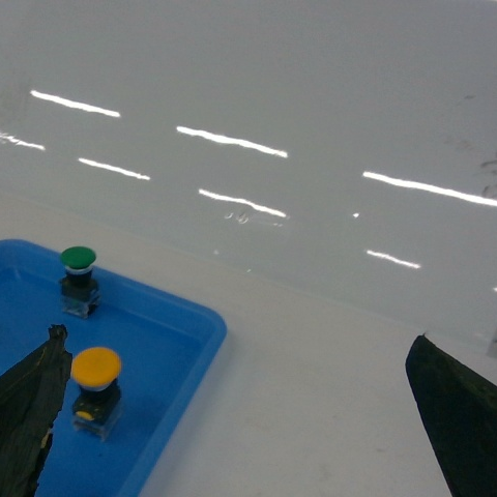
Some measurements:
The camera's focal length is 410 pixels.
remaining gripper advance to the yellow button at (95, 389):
14.2 cm.
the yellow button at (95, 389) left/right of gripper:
Left.
